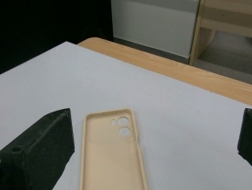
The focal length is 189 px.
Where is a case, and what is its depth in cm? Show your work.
Position in the image: (113, 166)
Endpoints: (82, 158), (142, 158)
Apparent size = 142 - 82 = 60 px
Real size: about 8.1 cm
Distance from the camera = focal length * real size / apparent size = 189 * 8.1 / 60 = 25.5 cm
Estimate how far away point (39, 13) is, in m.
1.153
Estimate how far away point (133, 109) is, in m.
0.327
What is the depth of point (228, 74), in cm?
146.2
